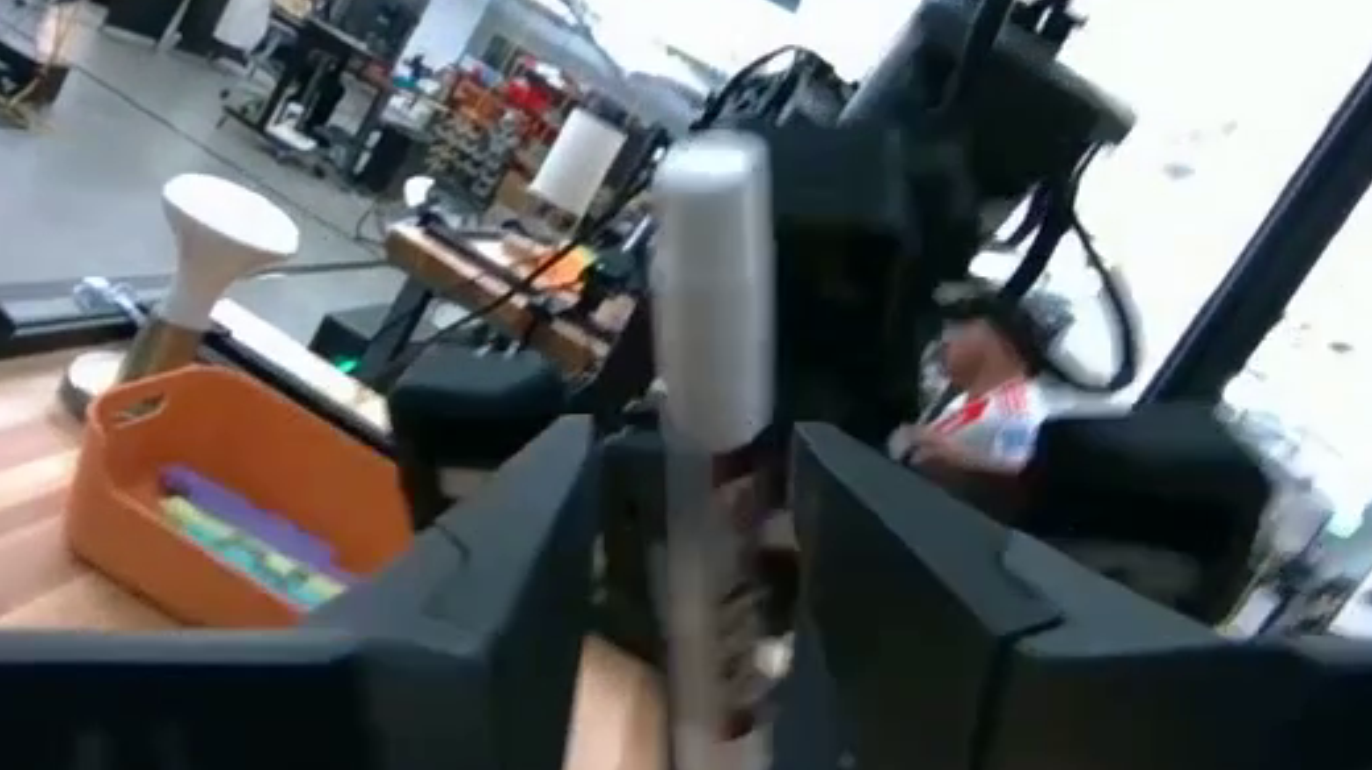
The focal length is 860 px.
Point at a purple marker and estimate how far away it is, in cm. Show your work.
Pixel: (188, 483)
Opposite edges: (161, 471), (332, 561)
Span in the image = sqrt((332 - 161)^2 + (561 - 471)^2) = 193 px
True span ≈ 12.2 cm
Depth = focal length * true span / span in the image = 860 * 12.2 / 193 = 54.4 cm
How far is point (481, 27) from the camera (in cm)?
497.6
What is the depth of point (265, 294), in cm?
356.0
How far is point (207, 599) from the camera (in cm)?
44.6
